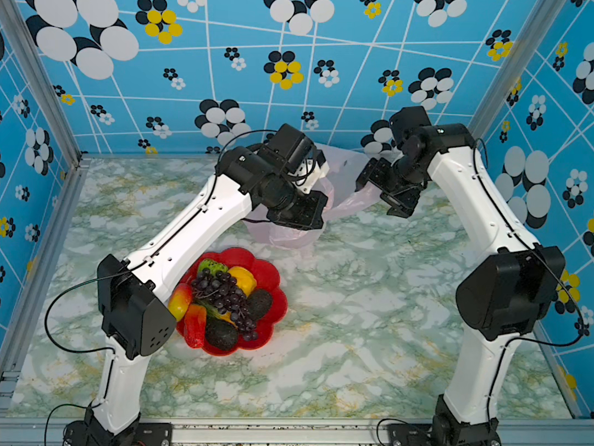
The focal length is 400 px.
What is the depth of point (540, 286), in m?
0.508
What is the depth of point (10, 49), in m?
0.944
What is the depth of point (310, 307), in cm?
92.7
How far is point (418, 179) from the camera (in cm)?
71.9
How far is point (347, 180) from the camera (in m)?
0.810
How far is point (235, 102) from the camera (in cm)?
112.9
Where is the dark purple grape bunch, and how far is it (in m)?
(219, 288), 0.848 m
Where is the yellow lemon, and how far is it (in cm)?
(245, 281), 89.8 cm
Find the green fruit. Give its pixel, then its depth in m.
(214, 266), 0.915 m
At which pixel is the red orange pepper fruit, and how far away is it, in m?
(195, 315), 0.842 m
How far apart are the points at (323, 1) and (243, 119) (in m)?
0.391
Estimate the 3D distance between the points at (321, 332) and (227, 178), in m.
0.510
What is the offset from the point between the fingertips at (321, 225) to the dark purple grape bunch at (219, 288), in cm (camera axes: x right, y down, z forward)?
-20.0, 13.8, 7.2
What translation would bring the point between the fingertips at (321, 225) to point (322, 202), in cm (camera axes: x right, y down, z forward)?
-1.6, -4.5, -8.9
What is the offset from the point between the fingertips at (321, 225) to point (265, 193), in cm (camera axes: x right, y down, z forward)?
-11.9, -6.1, -20.1
